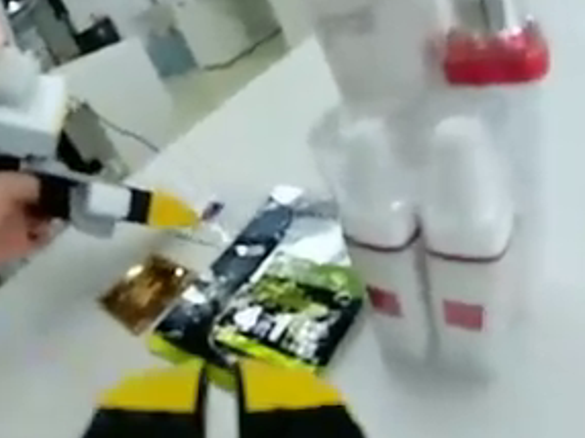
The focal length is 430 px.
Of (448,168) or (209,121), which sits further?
(209,121)

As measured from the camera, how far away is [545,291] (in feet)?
0.63

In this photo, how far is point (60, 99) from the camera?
26.5 cm

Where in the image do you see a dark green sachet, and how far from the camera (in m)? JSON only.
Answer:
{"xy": [287, 305], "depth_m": 0.246}

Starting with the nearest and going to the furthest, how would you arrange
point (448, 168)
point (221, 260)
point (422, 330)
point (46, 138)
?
point (448, 168) → point (422, 330) → point (46, 138) → point (221, 260)

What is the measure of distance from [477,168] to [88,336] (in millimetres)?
283

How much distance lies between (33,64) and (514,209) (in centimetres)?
29.1

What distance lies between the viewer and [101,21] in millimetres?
3501

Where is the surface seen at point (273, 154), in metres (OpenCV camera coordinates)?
(-0.018, -0.061, 0.405)

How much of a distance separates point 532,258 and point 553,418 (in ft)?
0.23

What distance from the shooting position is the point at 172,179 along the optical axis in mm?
440

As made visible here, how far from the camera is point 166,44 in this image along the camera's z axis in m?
3.68

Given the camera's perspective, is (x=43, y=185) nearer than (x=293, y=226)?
Yes

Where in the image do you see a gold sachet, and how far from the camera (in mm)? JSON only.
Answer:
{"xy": [148, 289], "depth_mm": 304}

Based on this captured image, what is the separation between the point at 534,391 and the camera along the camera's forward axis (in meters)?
0.16

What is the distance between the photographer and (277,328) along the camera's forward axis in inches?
9.27

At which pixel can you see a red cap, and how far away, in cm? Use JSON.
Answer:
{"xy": [493, 46], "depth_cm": 11.6}

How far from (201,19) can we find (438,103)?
3.50 metres

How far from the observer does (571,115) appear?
283mm

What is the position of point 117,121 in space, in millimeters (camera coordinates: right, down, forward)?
(-859, -475, 1952)
